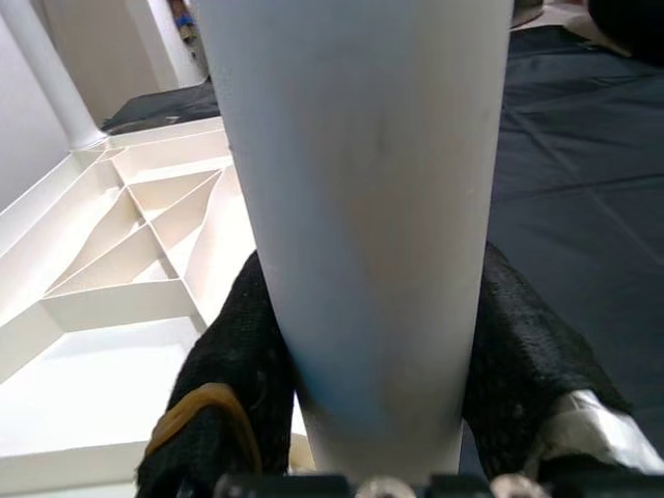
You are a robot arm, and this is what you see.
**Question:** Give me the direct distance from the white leg at (363, 208) to the point at (585, 231). [centimeters]
**Answer:** Roughly 31.3 cm.

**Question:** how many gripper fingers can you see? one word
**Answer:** Two

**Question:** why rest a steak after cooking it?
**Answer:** So it keeps its juices

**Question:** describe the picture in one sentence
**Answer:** A gripper with dark textured fingers holds a thick white cylinder, with a white ribbed frame on the left and a black sheet on the right.

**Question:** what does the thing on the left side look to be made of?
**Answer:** Molded plastic, it seems

**Question:** Which of the white leg at (363, 208) and the point at (569, 33) is the camera farther from?
**Answer:** The point at (569, 33) is further.

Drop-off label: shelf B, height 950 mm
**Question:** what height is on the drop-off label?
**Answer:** The label gives a height of 950 mm.

